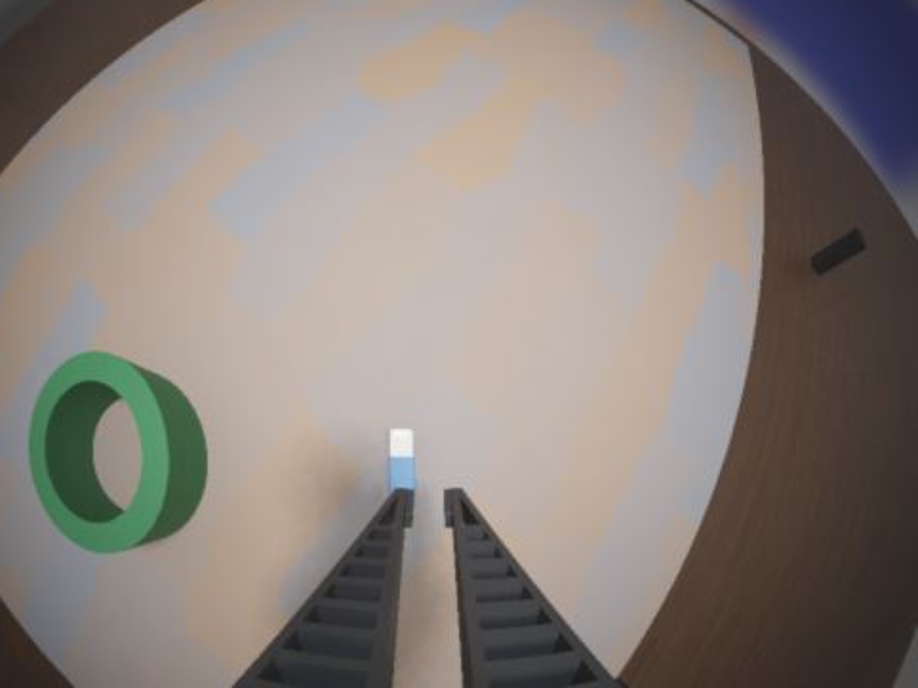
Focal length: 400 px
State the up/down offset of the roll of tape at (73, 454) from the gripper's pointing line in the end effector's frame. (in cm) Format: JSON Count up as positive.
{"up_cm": -2.2}
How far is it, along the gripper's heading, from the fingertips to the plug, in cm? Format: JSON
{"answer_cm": 6.5}
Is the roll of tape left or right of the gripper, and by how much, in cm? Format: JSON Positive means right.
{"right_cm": -21.7}
